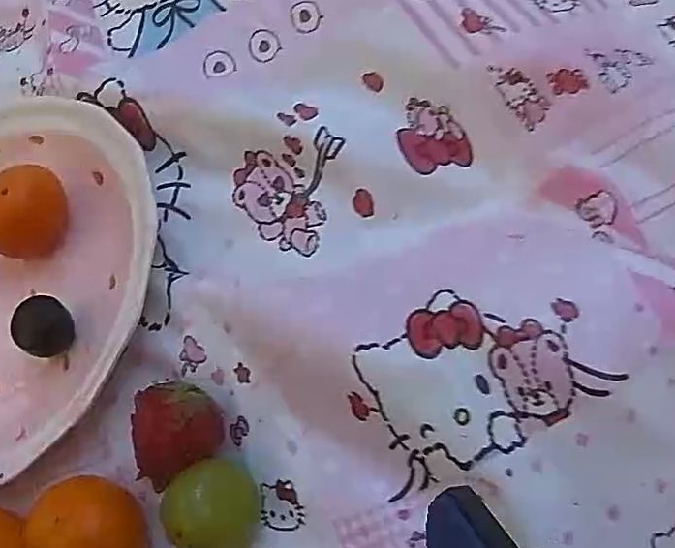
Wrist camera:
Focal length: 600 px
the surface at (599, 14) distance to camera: 0.21 m
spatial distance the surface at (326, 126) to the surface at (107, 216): 0.10 m
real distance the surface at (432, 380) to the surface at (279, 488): 0.06 m
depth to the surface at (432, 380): 0.17 m
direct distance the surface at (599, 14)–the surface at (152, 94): 0.19 m
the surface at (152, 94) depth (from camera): 0.24 m
